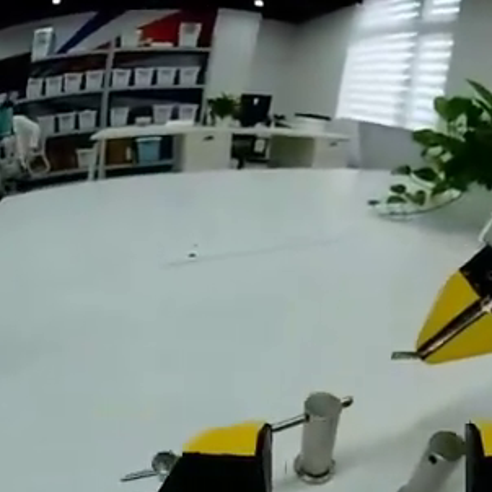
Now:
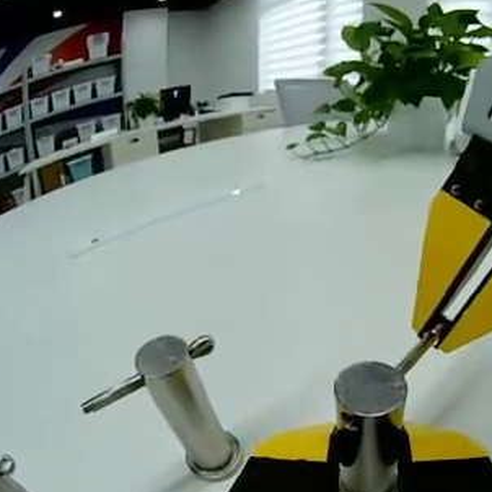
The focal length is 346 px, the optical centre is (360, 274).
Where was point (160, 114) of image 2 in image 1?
[237, 118]
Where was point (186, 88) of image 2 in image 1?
[267, 98]
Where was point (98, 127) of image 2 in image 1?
[174, 114]
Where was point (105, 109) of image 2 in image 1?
[183, 97]
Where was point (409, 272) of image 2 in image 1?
hidden
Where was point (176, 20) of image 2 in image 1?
[268, 28]
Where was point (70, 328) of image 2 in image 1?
[179, 337]
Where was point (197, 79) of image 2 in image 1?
[279, 91]
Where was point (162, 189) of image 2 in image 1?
[250, 215]
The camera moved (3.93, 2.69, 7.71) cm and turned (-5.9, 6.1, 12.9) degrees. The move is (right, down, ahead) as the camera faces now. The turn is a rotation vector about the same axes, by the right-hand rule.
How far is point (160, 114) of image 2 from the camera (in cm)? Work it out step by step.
Same point in image 1: (237, 118)
Lens distortion: too large to triangulate
Estimated depth ≈ 258.3 cm
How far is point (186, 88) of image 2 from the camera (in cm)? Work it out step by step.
Same point in image 1: (267, 98)
Lens distortion: too large to triangulate
Estimated depth ≈ 288.3 cm
